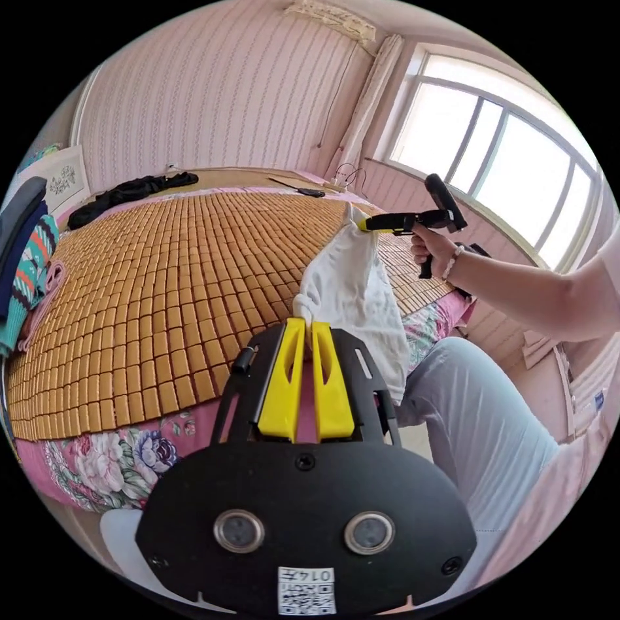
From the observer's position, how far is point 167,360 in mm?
201

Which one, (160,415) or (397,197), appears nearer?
(160,415)

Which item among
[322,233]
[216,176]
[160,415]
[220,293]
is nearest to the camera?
[160,415]

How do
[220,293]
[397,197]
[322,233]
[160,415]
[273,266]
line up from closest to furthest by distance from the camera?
1. [160,415]
2. [220,293]
3. [273,266]
4. [322,233]
5. [397,197]

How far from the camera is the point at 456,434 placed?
19.5cm

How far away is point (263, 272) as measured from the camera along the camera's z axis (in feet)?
1.22

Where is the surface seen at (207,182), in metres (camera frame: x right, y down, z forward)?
(-0.633, -0.794, 0.876)

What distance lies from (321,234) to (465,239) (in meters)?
1.45

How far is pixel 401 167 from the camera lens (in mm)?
1506

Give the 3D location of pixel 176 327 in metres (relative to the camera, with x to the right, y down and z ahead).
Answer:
(-0.204, 0.026, 0.237)

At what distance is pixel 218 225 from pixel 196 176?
84.0cm

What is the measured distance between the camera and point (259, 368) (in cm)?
8.2

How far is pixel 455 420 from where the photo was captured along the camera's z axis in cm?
21.2

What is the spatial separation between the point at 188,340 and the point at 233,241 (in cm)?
31.0

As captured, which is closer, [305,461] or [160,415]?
[305,461]

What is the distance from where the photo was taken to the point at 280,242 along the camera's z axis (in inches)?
19.10

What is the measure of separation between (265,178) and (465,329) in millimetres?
2086

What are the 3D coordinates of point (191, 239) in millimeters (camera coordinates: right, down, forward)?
(-313, -190, 411)

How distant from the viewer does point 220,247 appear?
0.41 metres

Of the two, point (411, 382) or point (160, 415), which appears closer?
point (160, 415)

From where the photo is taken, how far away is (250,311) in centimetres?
29.5

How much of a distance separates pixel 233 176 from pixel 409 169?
1.73 meters

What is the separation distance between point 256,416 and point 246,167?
2.08 m
